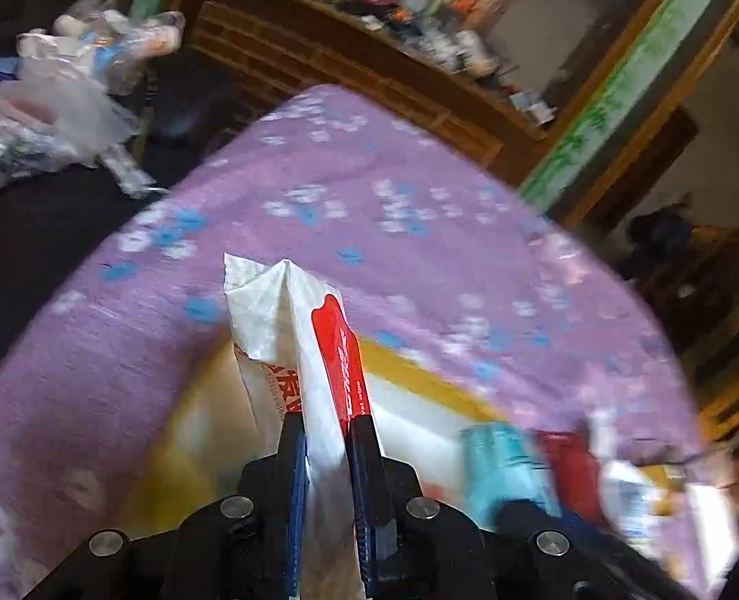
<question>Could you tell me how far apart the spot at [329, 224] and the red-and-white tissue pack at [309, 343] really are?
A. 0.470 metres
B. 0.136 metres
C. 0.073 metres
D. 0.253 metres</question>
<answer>D</answer>
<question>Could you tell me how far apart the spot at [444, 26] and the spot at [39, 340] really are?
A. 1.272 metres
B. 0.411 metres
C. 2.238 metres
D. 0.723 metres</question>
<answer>A</answer>
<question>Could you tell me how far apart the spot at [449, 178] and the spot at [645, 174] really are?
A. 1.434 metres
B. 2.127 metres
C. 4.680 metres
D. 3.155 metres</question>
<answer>C</answer>
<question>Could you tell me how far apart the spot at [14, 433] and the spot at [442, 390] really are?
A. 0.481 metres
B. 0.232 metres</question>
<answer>B</answer>
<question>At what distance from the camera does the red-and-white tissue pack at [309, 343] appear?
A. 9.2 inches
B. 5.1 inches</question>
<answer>B</answer>
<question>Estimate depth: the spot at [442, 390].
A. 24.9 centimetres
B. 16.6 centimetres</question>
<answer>A</answer>
